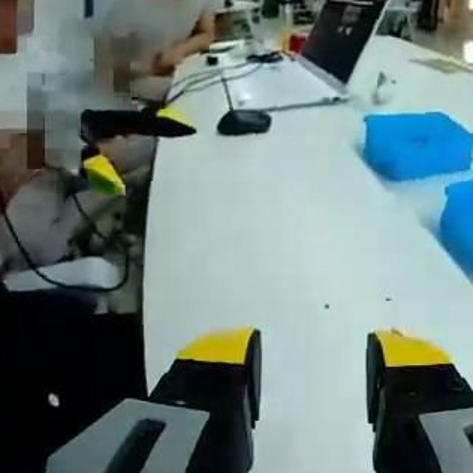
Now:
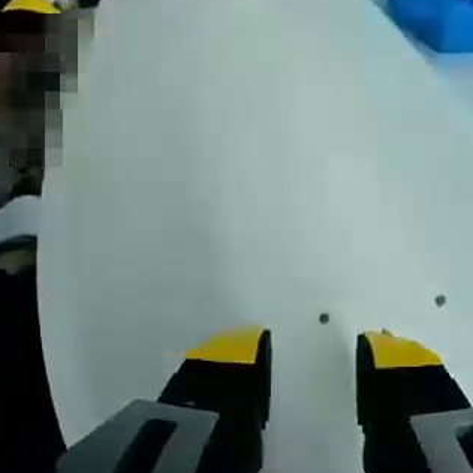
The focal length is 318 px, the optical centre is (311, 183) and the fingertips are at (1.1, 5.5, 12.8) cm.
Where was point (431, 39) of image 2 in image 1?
[391, 173]
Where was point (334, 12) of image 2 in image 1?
[328, 159]
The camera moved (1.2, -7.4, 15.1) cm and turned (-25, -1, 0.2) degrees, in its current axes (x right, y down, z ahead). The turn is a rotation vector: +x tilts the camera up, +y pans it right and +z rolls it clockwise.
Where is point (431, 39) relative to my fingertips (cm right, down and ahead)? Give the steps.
Match in image 1: (391, 173)
Lens distortion: too large to triangulate
Depth by eye ≈ 23.9 cm
Right of the camera ≈ 10.3 cm
Down from the camera ≈ -12.4 cm
Offset = (right, down, depth) − fingertips = (10.3, -12.4, 23.9) − (1.1, 5.5, 12.8) = (9.2, -17.9, 11.1) cm
Would the fingertips close on that exact spot? no
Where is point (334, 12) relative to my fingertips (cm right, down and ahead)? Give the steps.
Match in image 1: (328, 159)
Lens distortion: too large to triangulate
Depth by eye ≈ 26.7 cm
Right of the camera ≈ 2.1 cm
Down from the camera ≈ -16.1 cm
Offset = (right, down, depth) − fingertips = (2.1, -16.1, 26.7) − (1.1, 5.5, 12.8) = (1.0, -21.6, 13.9) cm
Would the fingertips close on that exact spot? no
